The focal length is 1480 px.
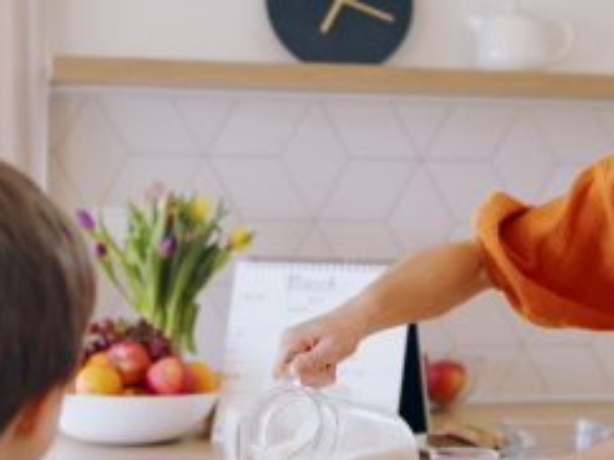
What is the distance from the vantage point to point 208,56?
308 cm

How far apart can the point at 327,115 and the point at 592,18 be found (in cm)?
63

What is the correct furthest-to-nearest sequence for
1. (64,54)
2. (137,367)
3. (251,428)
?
(64,54), (137,367), (251,428)

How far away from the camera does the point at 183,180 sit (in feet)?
10.2

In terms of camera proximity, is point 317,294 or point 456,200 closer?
point 317,294

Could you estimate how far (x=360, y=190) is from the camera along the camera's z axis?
124 inches

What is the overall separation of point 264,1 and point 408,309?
4.36 ft

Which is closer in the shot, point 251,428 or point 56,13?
point 251,428

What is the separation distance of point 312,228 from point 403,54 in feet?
1.37

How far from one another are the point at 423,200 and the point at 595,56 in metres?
0.50

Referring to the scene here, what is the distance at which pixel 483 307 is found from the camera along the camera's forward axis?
10.4 feet

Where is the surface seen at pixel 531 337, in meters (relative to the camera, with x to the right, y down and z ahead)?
(0.49, 0.23, 3.21)

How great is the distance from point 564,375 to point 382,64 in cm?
79

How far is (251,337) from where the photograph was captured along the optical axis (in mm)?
2632

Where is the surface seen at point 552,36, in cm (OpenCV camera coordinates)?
(51, -40, 304)

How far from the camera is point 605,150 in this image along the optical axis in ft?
10.7

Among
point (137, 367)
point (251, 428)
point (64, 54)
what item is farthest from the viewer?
point (64, 54)

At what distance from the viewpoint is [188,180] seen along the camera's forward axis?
122 inches

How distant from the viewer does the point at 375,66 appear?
293 cm

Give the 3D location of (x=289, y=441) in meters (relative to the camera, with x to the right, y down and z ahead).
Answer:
(-0.02, 0.22, 1.55)

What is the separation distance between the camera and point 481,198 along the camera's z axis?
3202 mm

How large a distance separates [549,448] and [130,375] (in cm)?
101

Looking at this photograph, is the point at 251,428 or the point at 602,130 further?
the point at 602,130
